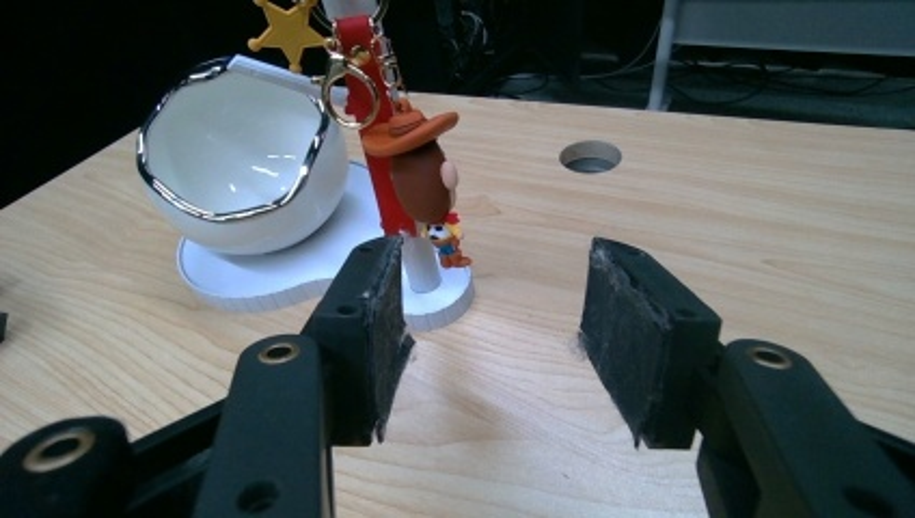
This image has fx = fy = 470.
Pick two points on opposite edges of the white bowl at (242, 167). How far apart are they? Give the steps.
Physical span: about 12.8 cm
Edge pixels: (180, 86), (311, 232)
Apparent span = sqrt((311 - 180)^2 + (232 - 86)^2) = 196 px
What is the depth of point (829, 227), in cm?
29.4
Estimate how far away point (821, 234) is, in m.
0.29
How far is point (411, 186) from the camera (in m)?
0.19
